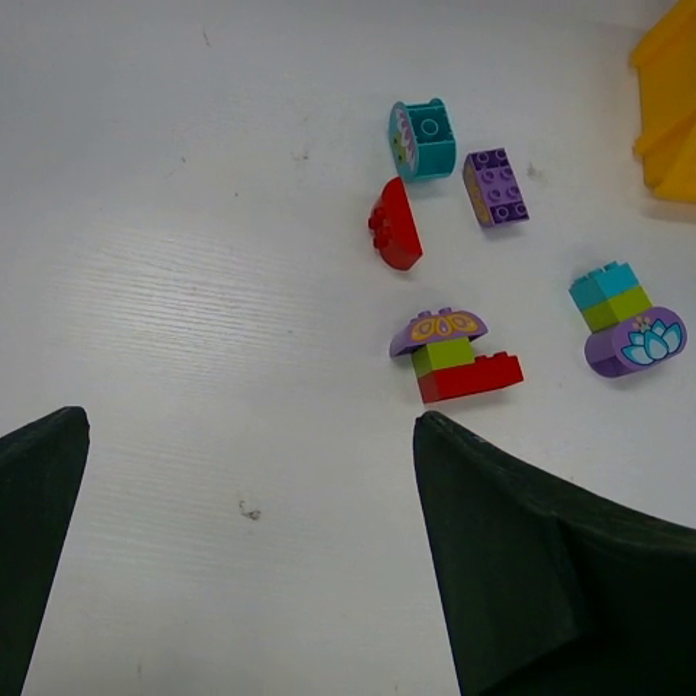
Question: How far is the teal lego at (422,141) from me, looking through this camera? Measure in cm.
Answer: 42.0cm

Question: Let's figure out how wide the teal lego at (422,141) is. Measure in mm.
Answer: 46mm

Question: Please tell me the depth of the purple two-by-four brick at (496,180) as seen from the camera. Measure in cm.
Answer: 43.6cm

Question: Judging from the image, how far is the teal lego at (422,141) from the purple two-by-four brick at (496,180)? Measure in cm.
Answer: 6.8cm

